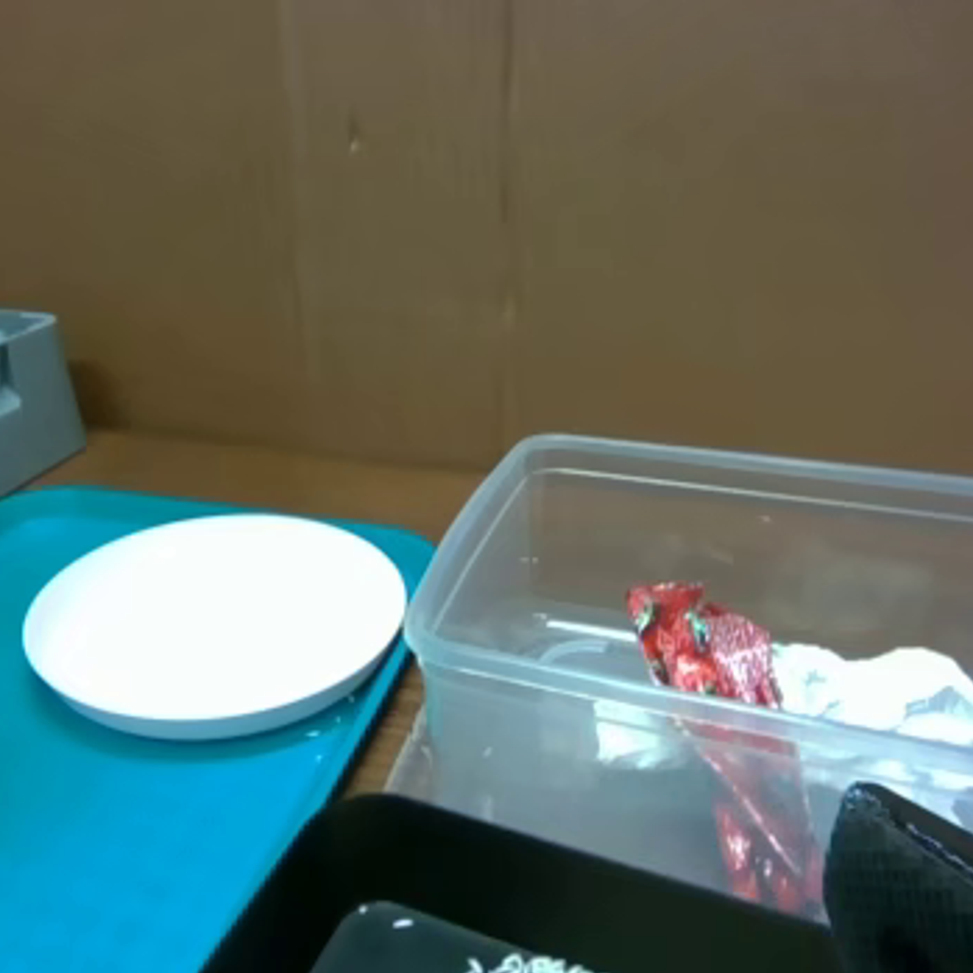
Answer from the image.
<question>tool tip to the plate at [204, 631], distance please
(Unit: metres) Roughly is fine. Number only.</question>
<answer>0.37</answer>
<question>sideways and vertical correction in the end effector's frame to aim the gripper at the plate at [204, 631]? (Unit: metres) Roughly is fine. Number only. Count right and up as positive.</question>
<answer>[-0.10, -0.18]</answer>
